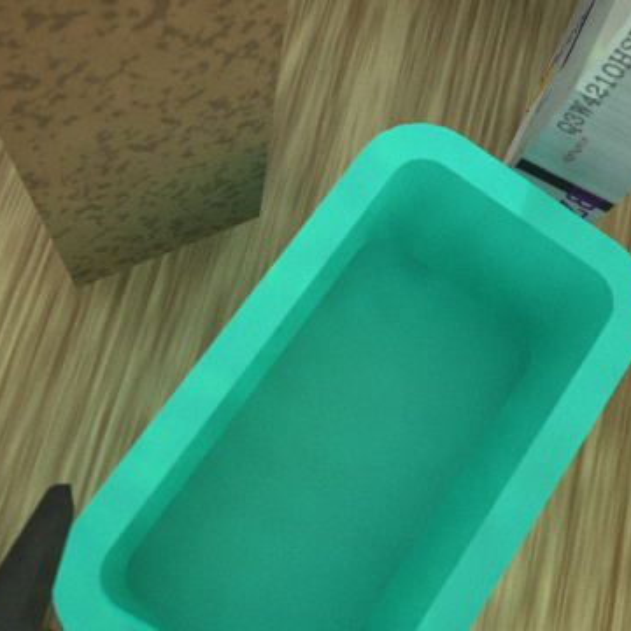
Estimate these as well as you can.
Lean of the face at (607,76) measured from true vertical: 0 degrees
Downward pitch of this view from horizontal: 73 degrees
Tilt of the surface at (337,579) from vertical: 90 degrees
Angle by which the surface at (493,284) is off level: 90 degrees
